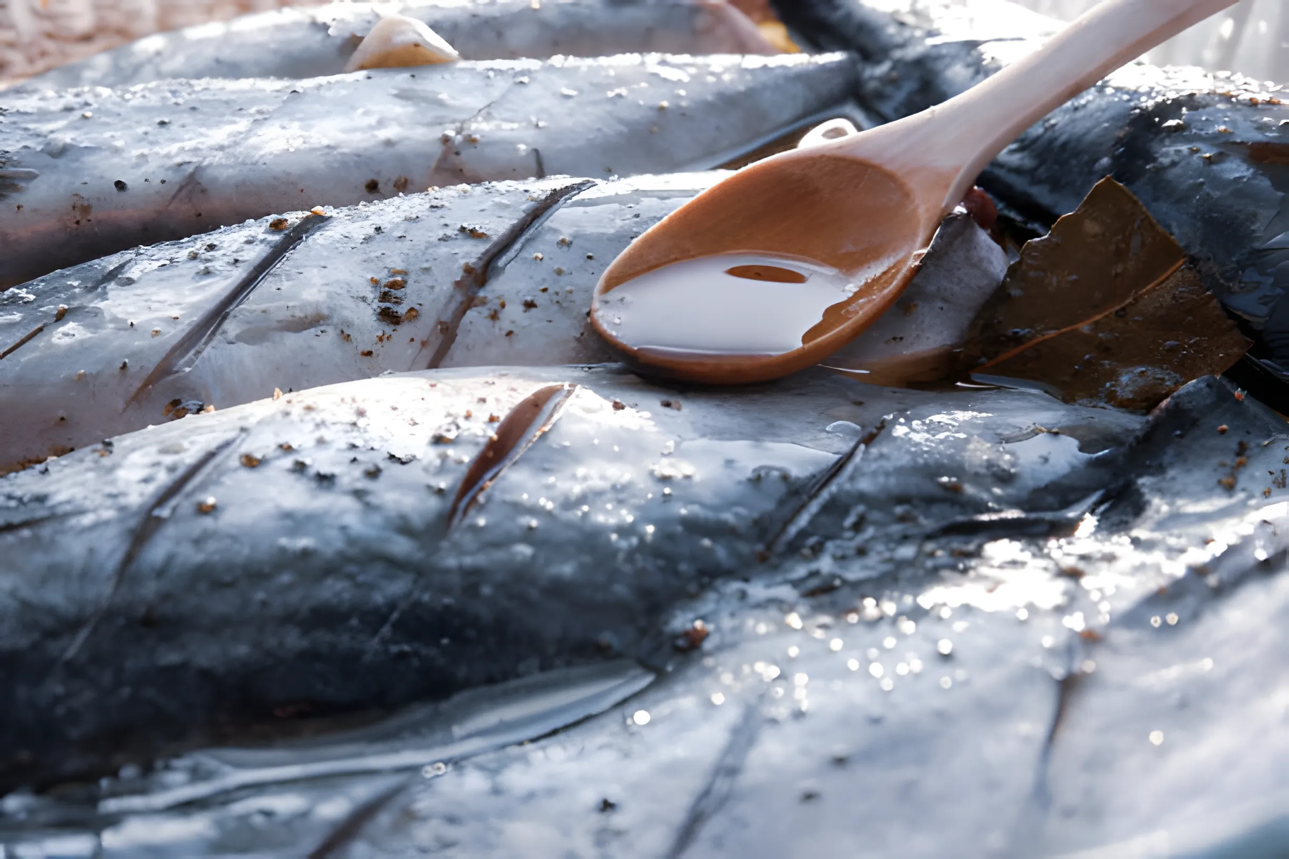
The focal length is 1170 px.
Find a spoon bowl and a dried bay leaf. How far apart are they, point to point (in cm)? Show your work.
Spoon bowl: at (764, 269), depth ≈ 18.9 cm
Dried bay leaf: at (1102, 312), depth ≈ 17.5 cm
Difference across the image ≈ 5.0 cm
Depth difference = 18.9 - 17.5 = 1.4 cm
Distance = √(difference across the image² + depth difference²) = √(5.0² + 1.4²) = 5.2 cm
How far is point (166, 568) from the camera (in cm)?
13.1
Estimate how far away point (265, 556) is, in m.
0.13
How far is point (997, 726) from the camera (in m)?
0.12
